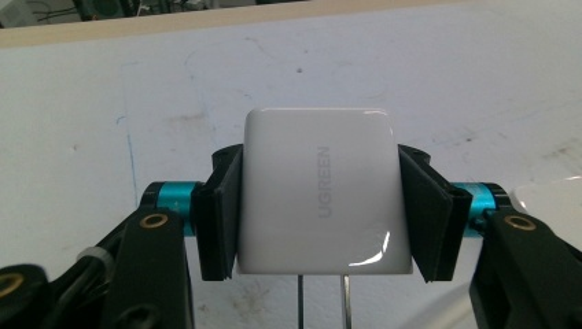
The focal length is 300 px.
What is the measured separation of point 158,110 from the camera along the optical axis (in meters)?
0.220

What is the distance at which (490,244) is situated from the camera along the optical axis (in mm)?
68

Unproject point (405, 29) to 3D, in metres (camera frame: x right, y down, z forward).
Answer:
(0.130, -0.154, 0.337)

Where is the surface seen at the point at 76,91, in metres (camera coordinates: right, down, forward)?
(-0.164, -0.056, 0.225)

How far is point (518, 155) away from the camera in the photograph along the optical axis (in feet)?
0.733

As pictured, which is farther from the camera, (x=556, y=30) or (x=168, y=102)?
(x=556, y=30)

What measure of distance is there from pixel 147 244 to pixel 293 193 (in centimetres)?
4.2

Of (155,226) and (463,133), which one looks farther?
(463,133)

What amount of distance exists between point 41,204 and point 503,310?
0.211 meters

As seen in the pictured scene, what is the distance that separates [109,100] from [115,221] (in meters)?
0.107

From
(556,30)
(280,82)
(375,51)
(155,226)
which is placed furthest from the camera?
(556,30)

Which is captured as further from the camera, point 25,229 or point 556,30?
point 556,30

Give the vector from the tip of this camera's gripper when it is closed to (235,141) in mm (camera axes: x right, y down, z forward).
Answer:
(-48, -23, 93)

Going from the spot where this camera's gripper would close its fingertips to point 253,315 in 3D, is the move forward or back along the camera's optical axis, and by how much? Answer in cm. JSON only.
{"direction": "forward", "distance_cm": 2.6}

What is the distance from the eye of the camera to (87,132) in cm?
20.1

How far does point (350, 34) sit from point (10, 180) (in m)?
0.307

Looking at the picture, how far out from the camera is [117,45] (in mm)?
268

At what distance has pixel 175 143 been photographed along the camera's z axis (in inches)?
7.92

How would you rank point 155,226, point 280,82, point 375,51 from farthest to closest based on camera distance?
point 375,51, point 280,82, point 155,226

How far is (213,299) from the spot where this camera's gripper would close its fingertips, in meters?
0.080

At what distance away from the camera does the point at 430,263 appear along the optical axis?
7.8 centimetres

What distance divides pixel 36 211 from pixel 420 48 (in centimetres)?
34.7

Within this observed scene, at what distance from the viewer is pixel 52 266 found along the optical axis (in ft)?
0.473

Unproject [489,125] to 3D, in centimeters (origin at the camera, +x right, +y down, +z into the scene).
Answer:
(16.2, -3.2, 24.3)

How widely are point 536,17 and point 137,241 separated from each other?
1.741 feet

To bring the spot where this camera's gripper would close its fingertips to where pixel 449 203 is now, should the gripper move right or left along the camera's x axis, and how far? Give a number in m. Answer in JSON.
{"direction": "right", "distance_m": 0.028}

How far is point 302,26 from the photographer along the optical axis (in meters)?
0.319
